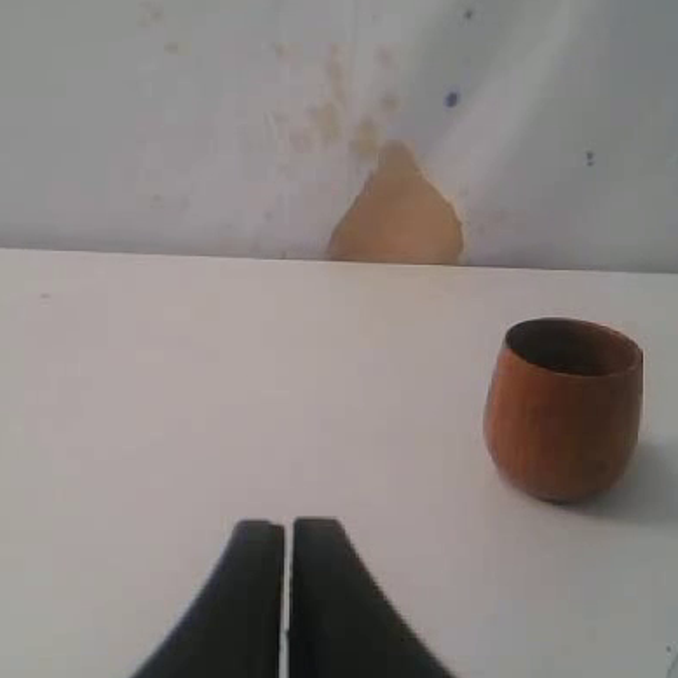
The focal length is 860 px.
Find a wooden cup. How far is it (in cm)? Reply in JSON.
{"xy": [563, 406], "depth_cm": 40.9}
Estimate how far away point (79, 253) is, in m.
0.753
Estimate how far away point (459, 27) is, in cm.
65.2
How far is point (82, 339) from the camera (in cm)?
60.5
